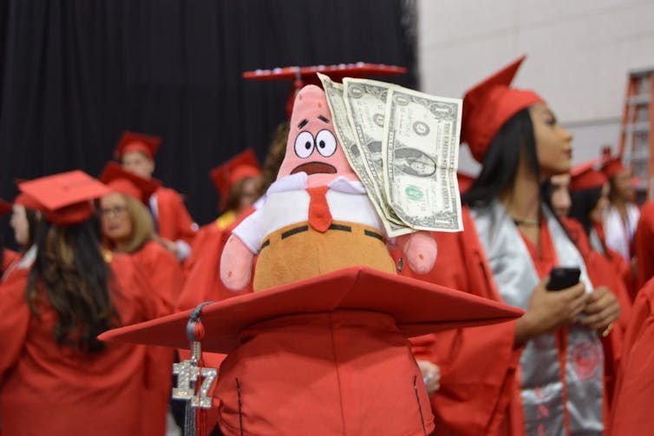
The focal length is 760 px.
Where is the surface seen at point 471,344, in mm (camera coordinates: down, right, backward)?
(360, 412, -2154)

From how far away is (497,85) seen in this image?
254 cm

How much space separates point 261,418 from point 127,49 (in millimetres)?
6290

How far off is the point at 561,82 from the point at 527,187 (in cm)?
527

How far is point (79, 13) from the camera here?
6816 mm

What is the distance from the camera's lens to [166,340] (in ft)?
4.99

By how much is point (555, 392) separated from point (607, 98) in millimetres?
5515

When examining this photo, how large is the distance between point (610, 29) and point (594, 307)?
5553mm

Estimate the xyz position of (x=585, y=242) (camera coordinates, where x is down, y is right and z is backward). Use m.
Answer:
(0.09, 0.92, -2.69)

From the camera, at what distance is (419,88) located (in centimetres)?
868

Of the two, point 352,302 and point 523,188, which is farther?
point 523,188

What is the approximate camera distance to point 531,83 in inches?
296

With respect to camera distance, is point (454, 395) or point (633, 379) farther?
point (454, 395)

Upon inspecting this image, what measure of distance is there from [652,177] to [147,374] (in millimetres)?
4969

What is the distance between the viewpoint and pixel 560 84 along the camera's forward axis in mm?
7359

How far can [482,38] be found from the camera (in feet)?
26.2

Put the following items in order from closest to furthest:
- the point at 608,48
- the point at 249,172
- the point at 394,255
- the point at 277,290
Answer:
the point at 277,290 < the point at 394,255 < the point at 249,172 < the point at 608,48

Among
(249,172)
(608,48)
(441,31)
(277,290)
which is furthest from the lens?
(441,31)

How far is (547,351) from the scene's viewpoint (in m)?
2.25

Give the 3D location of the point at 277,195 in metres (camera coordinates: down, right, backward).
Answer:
(-0.05, -0.10, -1.55)

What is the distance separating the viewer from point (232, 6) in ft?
25.5

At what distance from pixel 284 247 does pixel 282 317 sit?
0.14 meters
